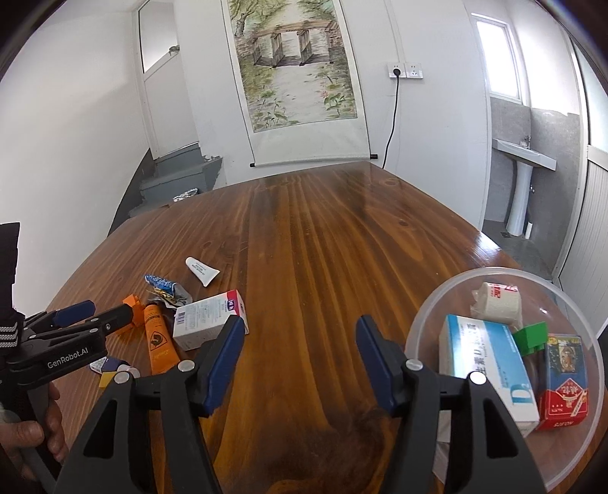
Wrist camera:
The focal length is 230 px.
Operator: quick check: the point at 352,188 or the point at 414,423 closer to cam?
Robot: point at 414,423
Operator: quick check: the point at 337,347 or the point at 150,173 closer to cam?
Robot: point at 337,347
Operator: quick check: the point at 330,211 or the point at 374,426 closer to cam?
Robot: point at 374,426
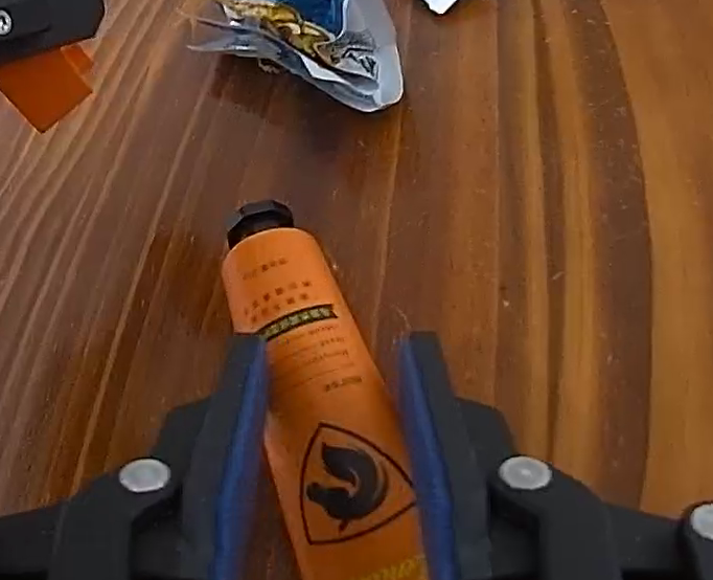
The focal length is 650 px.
Operator: quick check: the point at 383,314 or the point at 350,118 closer to cam?
Robot: point at 383,314
Operator: quick check: the point at 452,52 or the point at 626,127 closer to cam?
Robot: point at 626,127
Operator: quick check: the point at 158,393 or the point at 584,13 closer to cam?
Robot: point at 158,393
